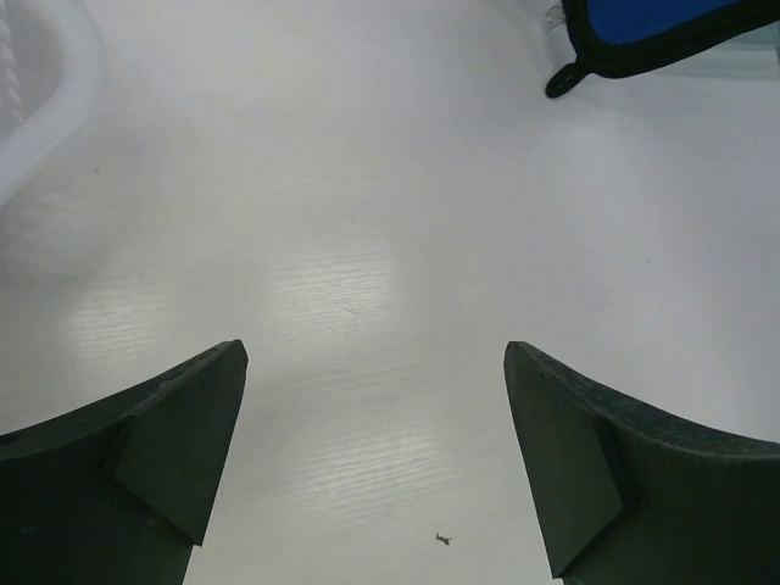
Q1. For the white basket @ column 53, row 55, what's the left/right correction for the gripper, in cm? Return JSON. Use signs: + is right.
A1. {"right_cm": -11.3}

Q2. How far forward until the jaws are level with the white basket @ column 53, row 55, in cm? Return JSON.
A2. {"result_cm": 8.9}

